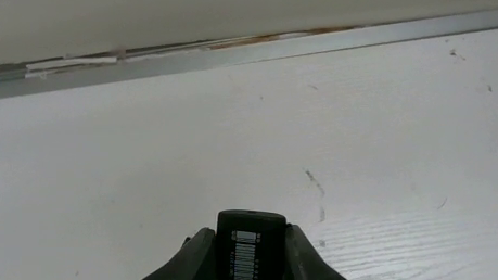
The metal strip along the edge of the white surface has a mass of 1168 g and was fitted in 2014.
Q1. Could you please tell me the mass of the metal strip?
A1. The metal strip has a mass of 1168 g.

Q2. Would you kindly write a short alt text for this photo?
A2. A black object with a printed label is seen at a robot gripper's fingers, in front of a pale surface edged by a metal strip.

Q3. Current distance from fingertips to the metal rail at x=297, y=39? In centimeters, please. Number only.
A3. 29.5

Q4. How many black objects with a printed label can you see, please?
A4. There is one black object with a printed label.

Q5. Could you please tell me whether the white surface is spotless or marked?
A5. The white surface is marked, with several dark scuffs and specks.

